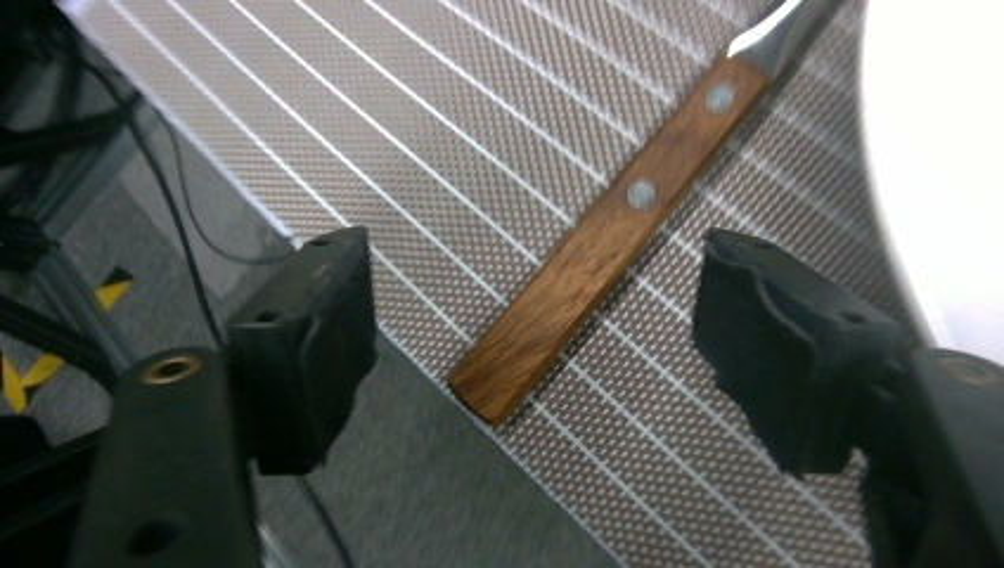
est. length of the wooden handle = 10.0 cm.
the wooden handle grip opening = 1.4 cm.
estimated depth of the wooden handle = 11.6 cm.
